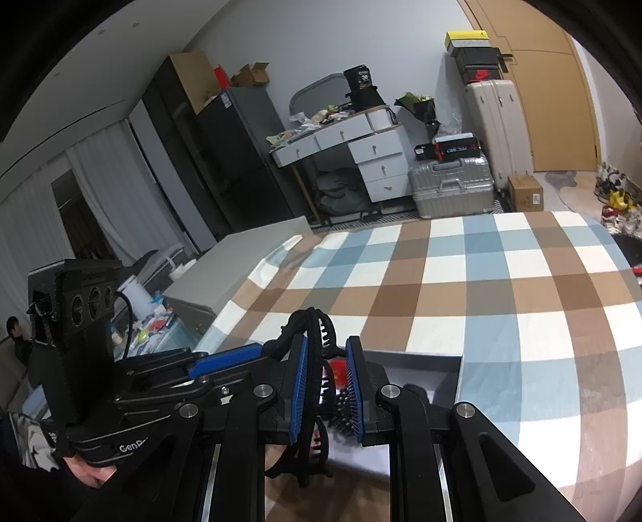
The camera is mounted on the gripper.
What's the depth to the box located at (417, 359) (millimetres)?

177 millimeters

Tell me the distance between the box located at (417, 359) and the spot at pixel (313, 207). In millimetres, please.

1968 millimeters

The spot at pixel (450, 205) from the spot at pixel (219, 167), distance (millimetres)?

2035 millimeters

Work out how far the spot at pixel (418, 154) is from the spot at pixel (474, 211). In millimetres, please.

456 millimeters

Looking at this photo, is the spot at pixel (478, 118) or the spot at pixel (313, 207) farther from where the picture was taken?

The spot at pixel (313, 207)

